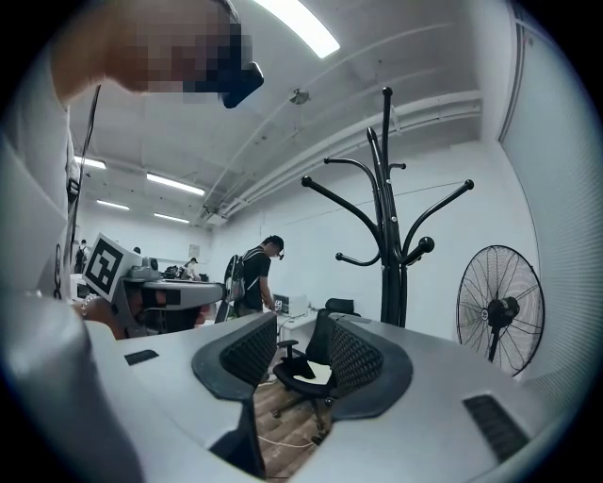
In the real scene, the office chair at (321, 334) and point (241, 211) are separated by 3.92m, point to point.
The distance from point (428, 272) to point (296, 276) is 1.67m.
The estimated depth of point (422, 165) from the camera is 1.17m.
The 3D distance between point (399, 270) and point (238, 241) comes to 4.00m.
